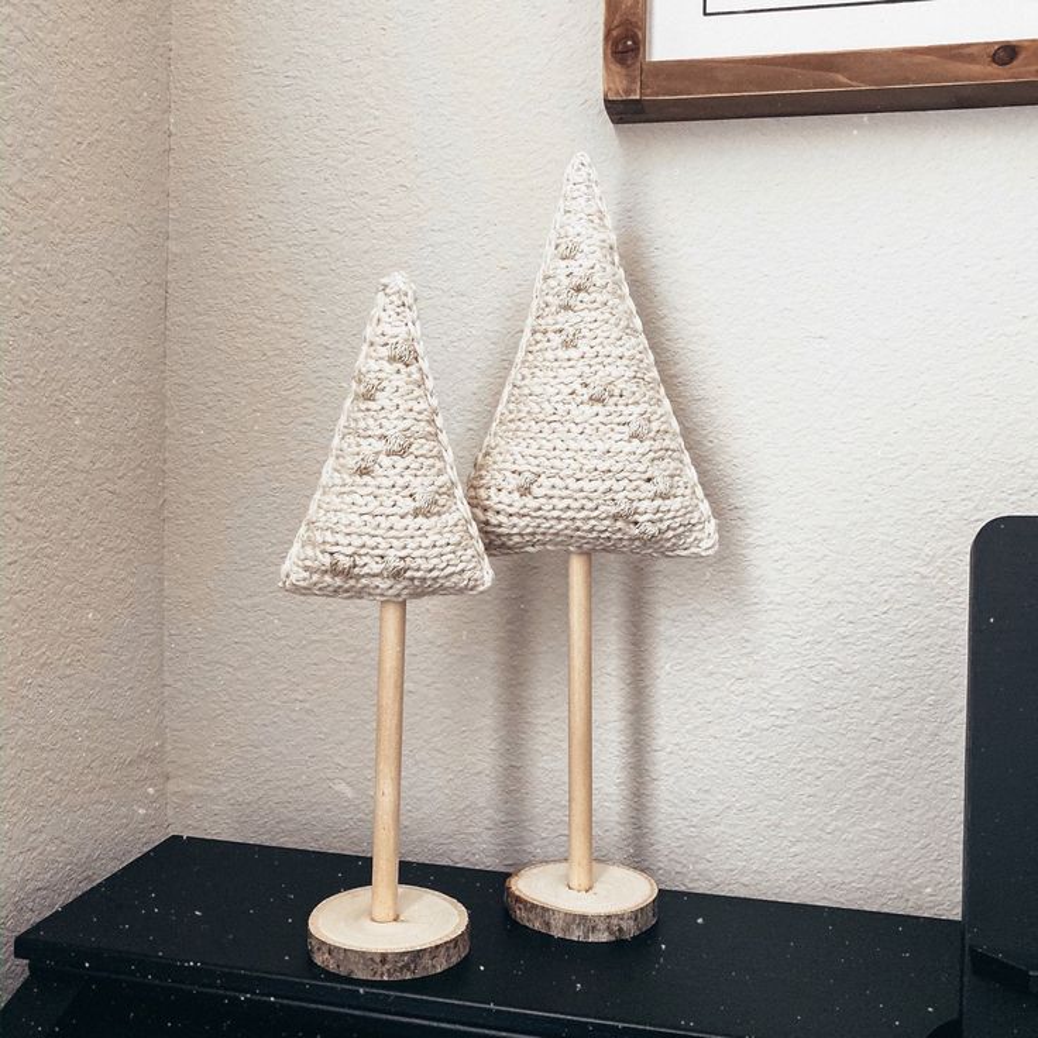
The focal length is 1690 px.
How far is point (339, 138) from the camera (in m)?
0.991
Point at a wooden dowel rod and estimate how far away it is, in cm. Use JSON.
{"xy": [580, 724], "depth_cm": 88.8}
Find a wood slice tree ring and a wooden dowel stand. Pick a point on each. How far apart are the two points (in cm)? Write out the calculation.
Wood slice tree ring: at (388, 941), depth ≈ 82.8 cm
Wooden dowel stand: at (578, 876), depth ≈ 89.3 cm
Offset across the image ≈ 9.7 cm
Depth offset = 89.3 − 82.8 = 6.5 cm
Straight-line distance = √(offset across the image² + depth offset²) = √(9.7² + 6.5²) = 11.7 cm
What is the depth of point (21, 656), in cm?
89.7
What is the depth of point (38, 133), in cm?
89.7
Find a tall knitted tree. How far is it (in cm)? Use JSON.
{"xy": [581, 505], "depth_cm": 84.3}
